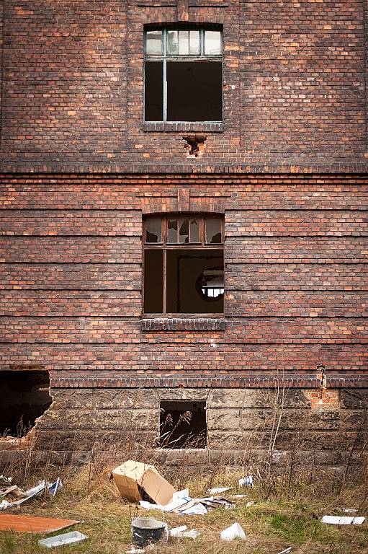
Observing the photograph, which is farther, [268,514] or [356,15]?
[356,15]

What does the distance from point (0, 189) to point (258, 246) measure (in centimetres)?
430

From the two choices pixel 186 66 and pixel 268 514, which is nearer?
pixel 268 514

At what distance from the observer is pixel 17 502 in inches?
335

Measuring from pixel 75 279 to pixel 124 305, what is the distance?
892 millimetres

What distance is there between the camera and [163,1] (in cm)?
1097

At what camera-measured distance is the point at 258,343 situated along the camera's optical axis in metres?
10.4

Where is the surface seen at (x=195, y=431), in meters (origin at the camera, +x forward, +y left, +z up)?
(13.95, -0.24, -3.27)

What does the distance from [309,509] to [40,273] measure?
542cm

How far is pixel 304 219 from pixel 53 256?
4091 mm

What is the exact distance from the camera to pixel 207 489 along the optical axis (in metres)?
9.27

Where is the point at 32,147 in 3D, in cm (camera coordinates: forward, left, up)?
(1070, 247, 211)

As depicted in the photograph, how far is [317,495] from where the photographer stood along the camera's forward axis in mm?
8875

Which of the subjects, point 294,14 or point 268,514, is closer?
point 268,514

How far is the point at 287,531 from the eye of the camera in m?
7.26

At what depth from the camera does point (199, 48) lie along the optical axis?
11.0 meters

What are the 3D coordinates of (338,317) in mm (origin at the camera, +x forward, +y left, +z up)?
(10484, -2473, -650)

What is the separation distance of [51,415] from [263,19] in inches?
289

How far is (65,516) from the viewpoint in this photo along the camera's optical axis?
7934 millimetres

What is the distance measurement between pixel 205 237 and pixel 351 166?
8.62ft

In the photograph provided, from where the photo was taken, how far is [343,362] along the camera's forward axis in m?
10.4
